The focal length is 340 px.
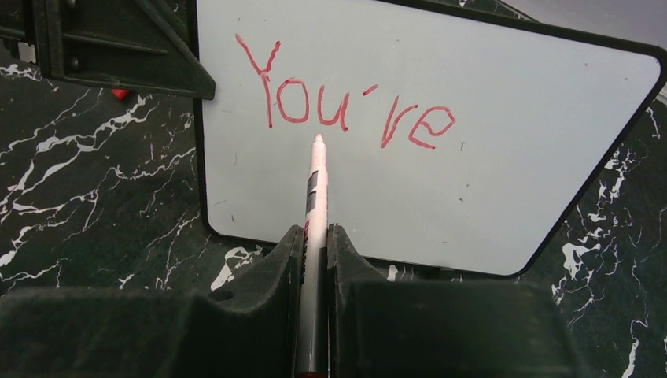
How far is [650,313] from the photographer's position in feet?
1.19

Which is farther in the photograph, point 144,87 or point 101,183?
point 101,183

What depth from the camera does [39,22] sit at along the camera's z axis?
0.533 ft

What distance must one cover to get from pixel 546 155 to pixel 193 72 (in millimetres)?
249

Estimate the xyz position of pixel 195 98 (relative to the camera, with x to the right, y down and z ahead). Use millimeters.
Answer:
(-94, -64, 230)

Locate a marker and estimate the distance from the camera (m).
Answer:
[314,190], 0.158 m

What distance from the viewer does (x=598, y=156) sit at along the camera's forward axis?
244mm

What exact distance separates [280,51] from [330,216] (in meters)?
0.13

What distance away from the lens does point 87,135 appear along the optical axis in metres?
0.34

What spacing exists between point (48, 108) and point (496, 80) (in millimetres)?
413

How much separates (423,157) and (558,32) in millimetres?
109

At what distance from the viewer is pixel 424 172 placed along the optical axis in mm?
258

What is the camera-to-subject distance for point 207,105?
233mm

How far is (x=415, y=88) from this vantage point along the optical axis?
0.729 feet

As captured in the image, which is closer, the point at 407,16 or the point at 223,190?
the point at 407,16

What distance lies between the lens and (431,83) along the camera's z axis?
220 mm

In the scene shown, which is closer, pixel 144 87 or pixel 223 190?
pixel 144 87

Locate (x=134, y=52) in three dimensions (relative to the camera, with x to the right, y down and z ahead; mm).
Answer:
(-114, -80, 192)
